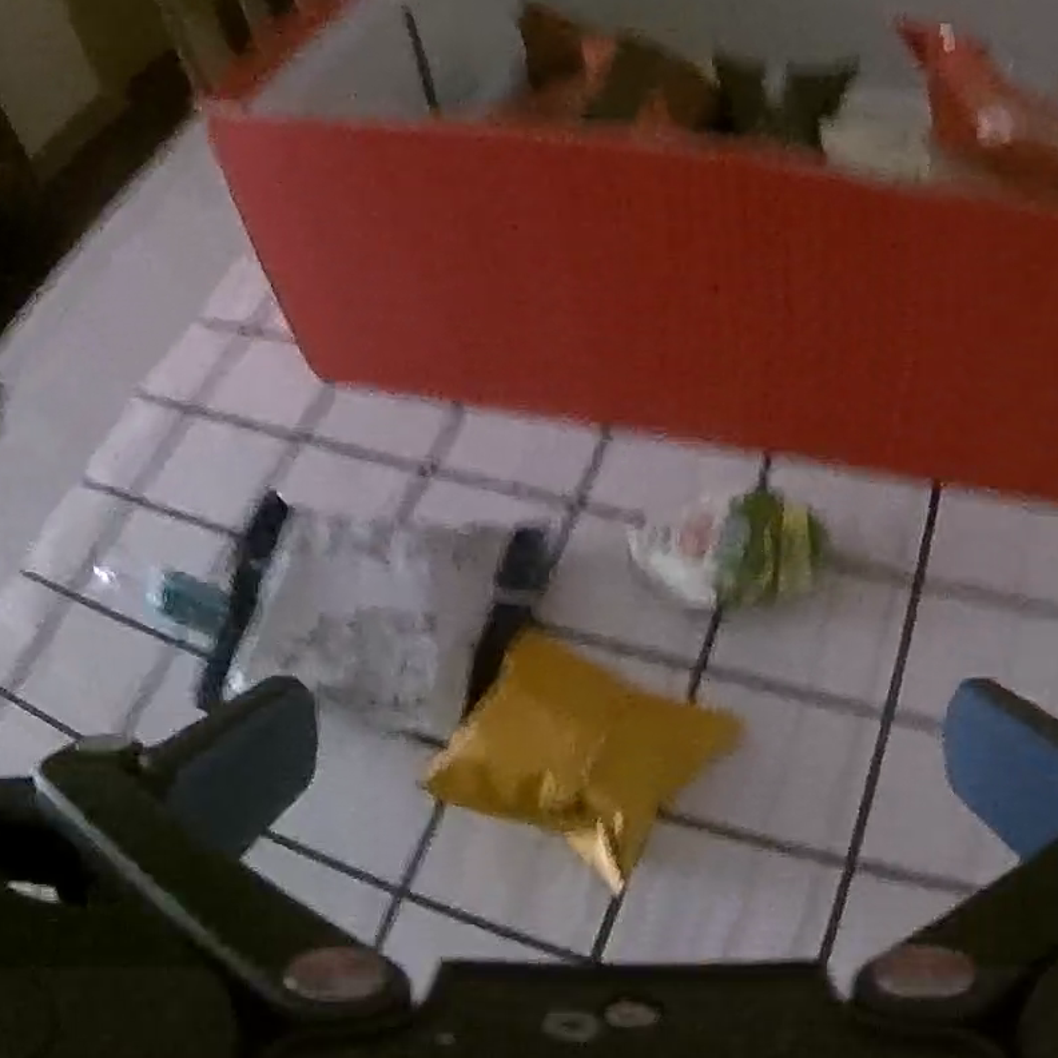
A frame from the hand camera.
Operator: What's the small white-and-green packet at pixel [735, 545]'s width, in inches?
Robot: 1.1 in
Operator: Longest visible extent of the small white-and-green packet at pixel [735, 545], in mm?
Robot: 45 mm
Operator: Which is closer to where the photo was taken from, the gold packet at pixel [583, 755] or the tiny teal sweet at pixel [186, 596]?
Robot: the gold packet
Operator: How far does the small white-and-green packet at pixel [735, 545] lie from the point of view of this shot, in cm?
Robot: 24.2 cm
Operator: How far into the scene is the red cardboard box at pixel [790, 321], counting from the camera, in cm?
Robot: 22.7 cm
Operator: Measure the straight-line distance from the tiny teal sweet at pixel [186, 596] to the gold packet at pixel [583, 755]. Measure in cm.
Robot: 11.9 cm
